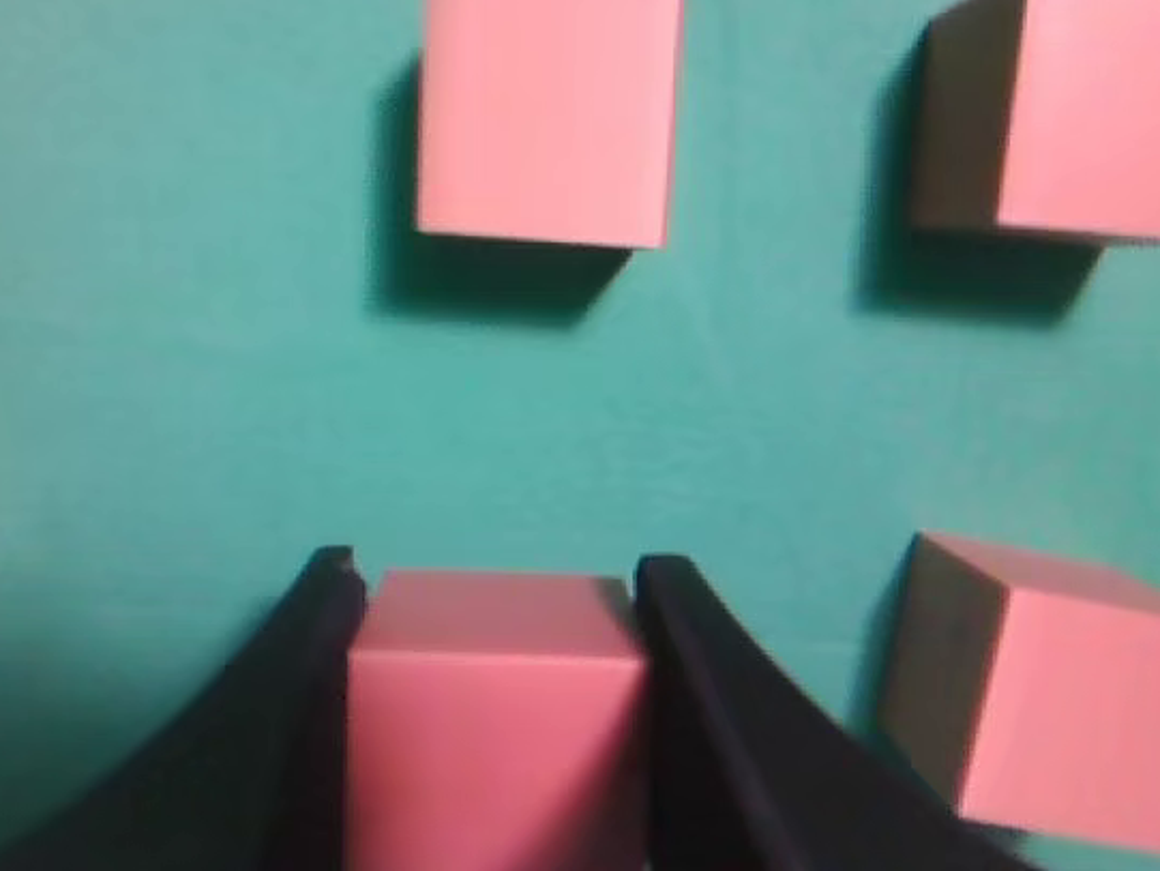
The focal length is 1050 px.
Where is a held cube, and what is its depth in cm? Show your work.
Location: (494, 717)
Endpoints: (346, 720), (642, 720)
Apparent size = 642 - 346 = 296 px
True size ≈ 2.9 cm
Depth = focal length * true size / apparent size = 1050 * 2.9 / 296 = 10.3 cm
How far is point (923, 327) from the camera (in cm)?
17.3
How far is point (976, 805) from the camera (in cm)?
14.5
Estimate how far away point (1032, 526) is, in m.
0.175
